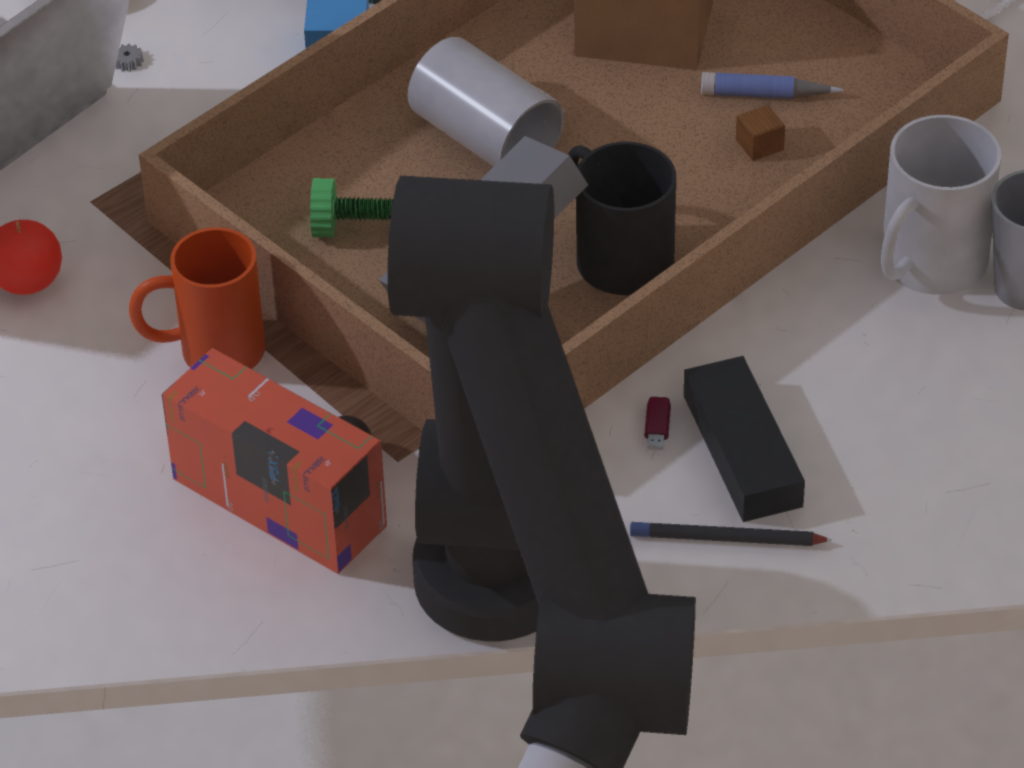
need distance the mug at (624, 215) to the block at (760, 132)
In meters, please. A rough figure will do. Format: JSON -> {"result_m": 0.2}
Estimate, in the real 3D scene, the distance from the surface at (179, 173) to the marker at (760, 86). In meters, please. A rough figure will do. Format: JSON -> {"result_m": 0.5}
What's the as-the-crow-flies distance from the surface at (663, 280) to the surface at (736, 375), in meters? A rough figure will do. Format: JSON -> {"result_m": 0.1}
